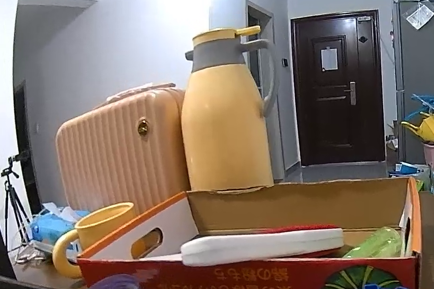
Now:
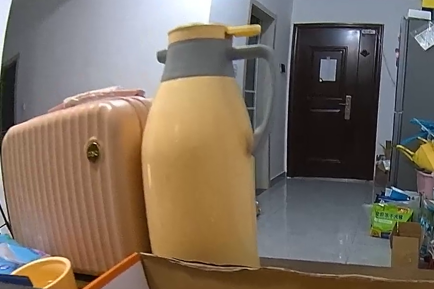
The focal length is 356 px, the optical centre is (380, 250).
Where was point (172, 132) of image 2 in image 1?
[204, 106]
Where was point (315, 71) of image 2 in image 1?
[317, 61]
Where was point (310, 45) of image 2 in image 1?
[309, 37]
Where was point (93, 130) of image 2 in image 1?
[142, 112]
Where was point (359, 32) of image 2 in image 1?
[355, 20]
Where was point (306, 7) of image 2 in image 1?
[300, 2]
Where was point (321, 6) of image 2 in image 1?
[315, 0]
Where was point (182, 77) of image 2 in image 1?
[207, 67]
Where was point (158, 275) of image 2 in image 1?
[199, 205]
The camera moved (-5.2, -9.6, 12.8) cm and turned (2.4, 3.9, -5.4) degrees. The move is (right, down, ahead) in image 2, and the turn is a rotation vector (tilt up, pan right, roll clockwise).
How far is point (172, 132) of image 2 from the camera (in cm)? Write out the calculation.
In image 1: (204, 106)
Lens distortion: too large to triangulate
Estimated depth: about 30.9 cm
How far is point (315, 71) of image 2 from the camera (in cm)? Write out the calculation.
In image 1: (317, 61)
Lens distortion: too large to triangulate
Estimated depth: about 407.3 cm
